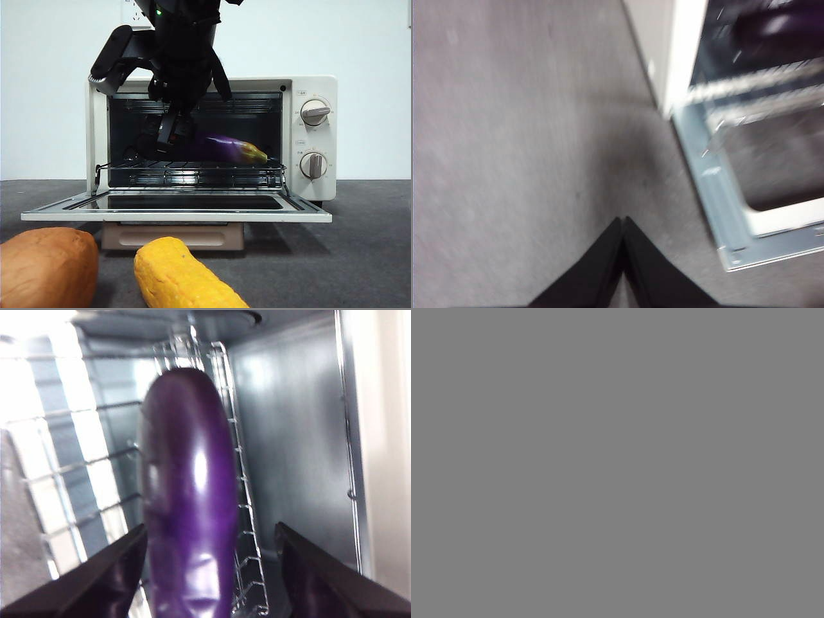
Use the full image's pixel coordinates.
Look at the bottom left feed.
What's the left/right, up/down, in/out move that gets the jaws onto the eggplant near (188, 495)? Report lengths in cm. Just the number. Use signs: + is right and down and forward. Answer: [-1, -2, -1]
